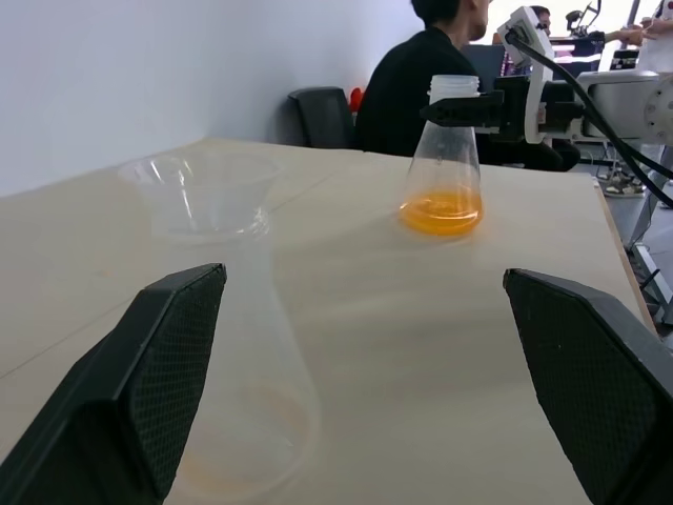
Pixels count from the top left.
[INFO] pixel column 150, row 370/pixel column 381, row 216 farther from lens: Pixel column 381, row 216.
[INFO] pixel column 299, row 411 observed depth: 0.222 m.
[INFO] pixel column 512, row 29 ↔ pixel column 381, row 216 distance: 0.238 m.
